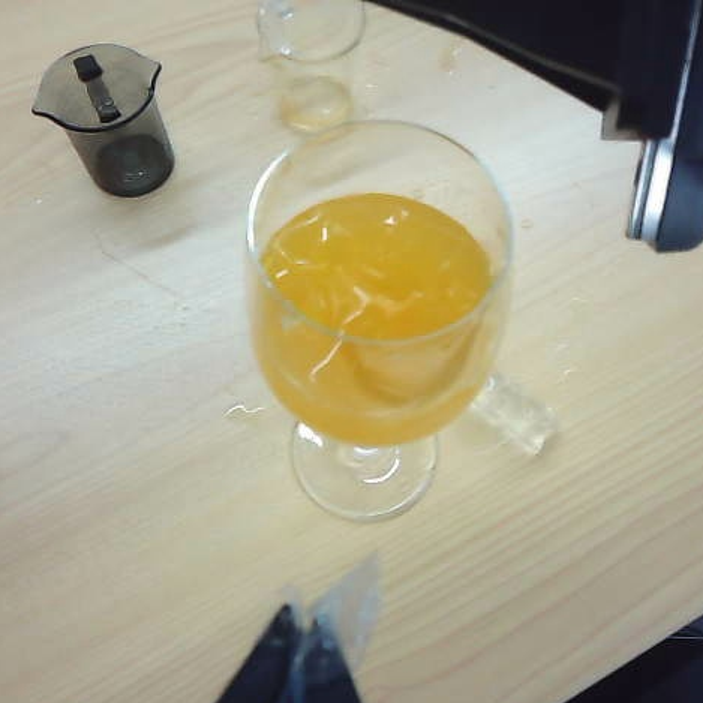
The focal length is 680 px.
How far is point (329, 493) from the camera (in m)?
0.337
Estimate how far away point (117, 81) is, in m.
0.382
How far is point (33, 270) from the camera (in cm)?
38.1
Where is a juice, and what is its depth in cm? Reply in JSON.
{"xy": [364, 351], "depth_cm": 16.6}
